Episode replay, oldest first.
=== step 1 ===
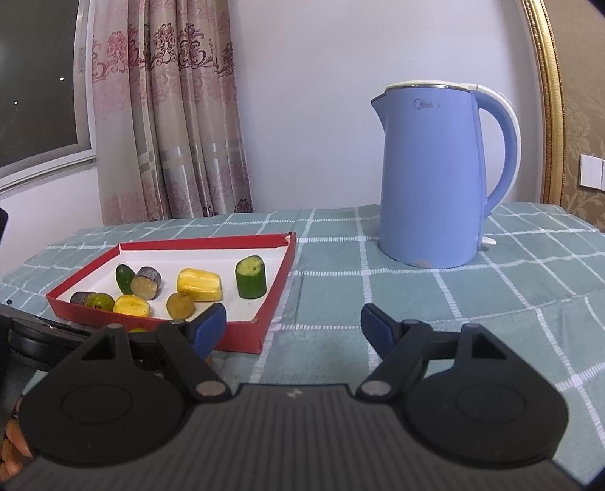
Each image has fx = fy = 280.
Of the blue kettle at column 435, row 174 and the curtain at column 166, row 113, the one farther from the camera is the curtain.
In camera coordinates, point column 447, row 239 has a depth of 12.2 inches.
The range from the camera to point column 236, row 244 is 15.6 inches.
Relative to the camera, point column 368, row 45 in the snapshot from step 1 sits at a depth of 35.7 inches.
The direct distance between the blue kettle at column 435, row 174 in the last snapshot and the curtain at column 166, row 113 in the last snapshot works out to 35.7 inches.
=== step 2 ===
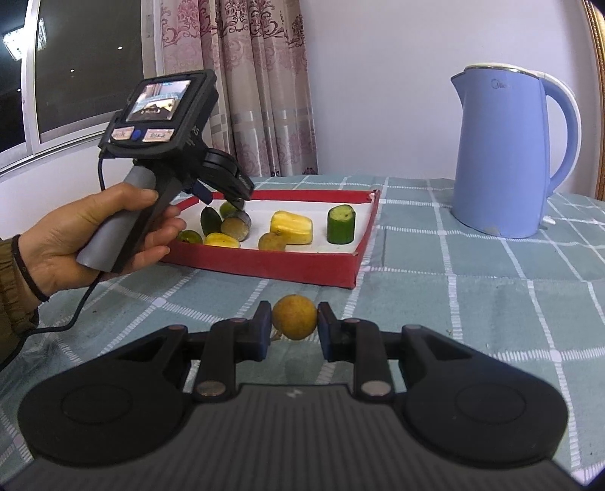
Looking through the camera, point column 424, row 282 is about 9.6 inches away.
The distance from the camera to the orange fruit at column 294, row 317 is 5.0 inches.
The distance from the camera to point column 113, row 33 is 28.7 inches.
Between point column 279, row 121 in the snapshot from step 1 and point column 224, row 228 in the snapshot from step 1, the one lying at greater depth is point column 279, row 121 in the snapshot from step 1.
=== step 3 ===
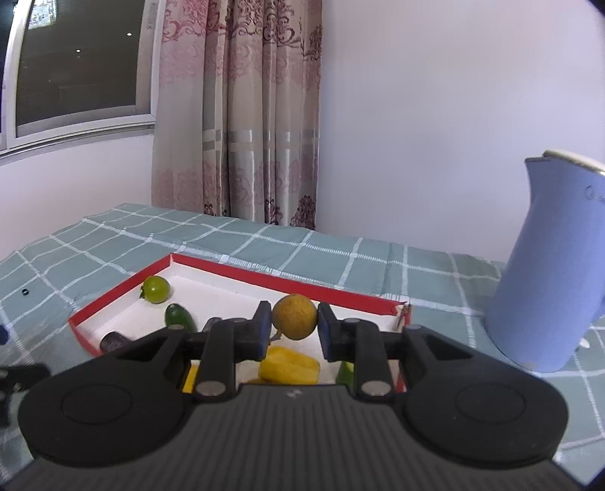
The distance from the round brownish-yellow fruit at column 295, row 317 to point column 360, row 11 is 50.2 inches.
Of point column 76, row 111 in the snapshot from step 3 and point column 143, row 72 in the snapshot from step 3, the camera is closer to point column 76, row 111 in the snapshot from step 3.
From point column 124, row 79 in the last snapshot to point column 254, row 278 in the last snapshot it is 36.3 inches.
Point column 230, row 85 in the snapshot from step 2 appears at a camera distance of 35.7 inches.
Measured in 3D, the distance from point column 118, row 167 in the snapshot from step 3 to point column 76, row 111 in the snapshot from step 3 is 10.7 inches.
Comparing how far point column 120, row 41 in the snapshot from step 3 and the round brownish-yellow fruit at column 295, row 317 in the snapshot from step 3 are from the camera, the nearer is the round brownish-yellow fruit at column 295, row 317 in the snapshot from step 3.
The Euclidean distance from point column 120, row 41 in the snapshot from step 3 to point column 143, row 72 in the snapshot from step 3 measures 6.5 inches.
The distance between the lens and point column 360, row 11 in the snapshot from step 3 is 34.2 inches.
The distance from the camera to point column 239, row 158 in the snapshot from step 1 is 51.3 inches.
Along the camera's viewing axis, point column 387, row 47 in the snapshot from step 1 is 34.7 inches out.
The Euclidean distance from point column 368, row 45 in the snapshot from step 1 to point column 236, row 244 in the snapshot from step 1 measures 39.9 inches.
